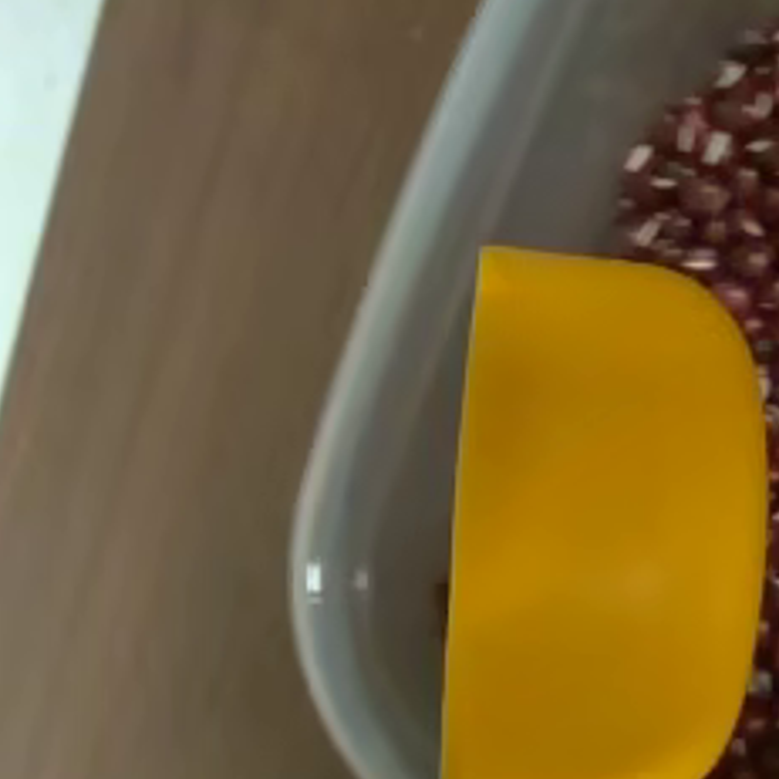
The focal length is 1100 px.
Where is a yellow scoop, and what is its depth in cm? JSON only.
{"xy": [615, 433], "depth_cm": 10.4}
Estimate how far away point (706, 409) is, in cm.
10.7
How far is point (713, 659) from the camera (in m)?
0.105
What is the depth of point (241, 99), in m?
0.341
